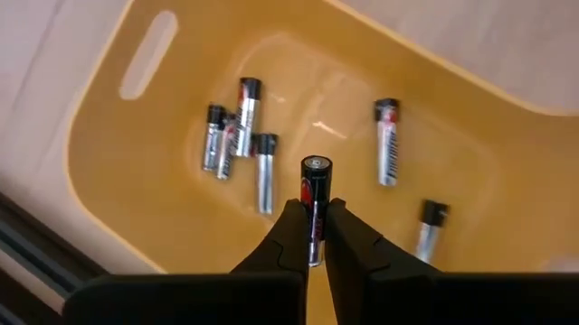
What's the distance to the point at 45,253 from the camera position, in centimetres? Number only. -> 22.5
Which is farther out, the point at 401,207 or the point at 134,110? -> point at 401,207
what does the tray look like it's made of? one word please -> plastic
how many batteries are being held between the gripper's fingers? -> just one
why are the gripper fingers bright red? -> they're black, not red
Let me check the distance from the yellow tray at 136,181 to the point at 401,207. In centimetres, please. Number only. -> 16.1
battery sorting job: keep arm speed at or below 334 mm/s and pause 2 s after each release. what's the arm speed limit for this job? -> 334 mm/s
